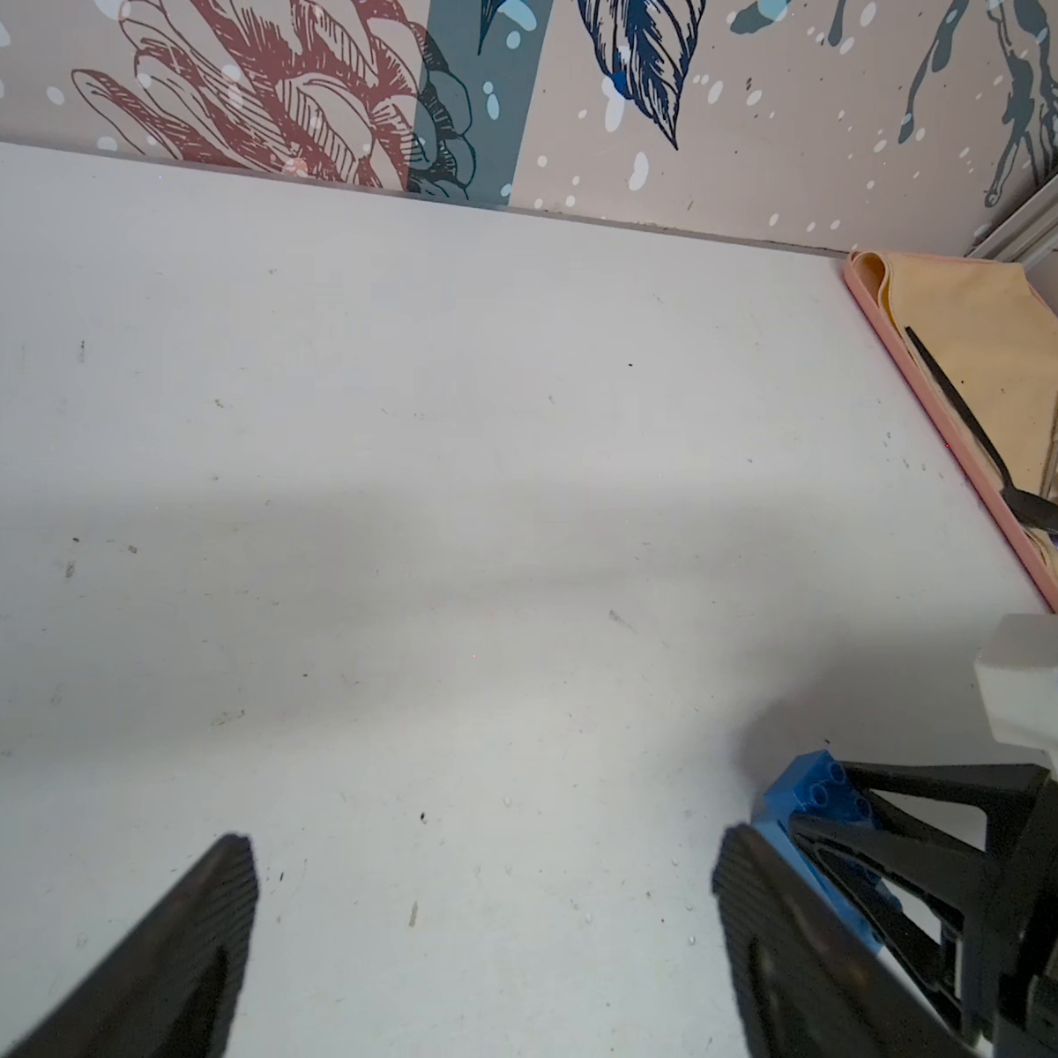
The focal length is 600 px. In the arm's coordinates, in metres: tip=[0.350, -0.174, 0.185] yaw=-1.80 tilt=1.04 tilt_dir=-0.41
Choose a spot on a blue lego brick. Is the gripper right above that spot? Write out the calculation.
Blue lego brick: at (815, 791)
Spot straight below the gripper: (357, 881)
Gap right in the picture: about 0.187 m
Gap up in the picture: about 0.031 m
Picture right, in the arm's axes = (cos(yaw), sin(yaw)) = (cos(-1.80), sin(-1.80)) = (-0.227, -0.974)
Picture up, in the arm's axes = (-sin(yaw), cos(yaw)) = (0.974, -0.227)
Move = gap right * picture right + gap up * picture up = 0.187 * (-0.227, -0.974) + 0.031 * (0.974, -0.227) = (-0.012, -0.189) m
New position = tip + move = (0.350, -0.174) + (-0.012, -0.189) = (0.338, -0.363) m
Distance to move = sqrt((-0.012)^2 + (-0.189)^2) = 0.189 m
Lined up (within 0.02 m)? 0.189 >= 0.02, so no
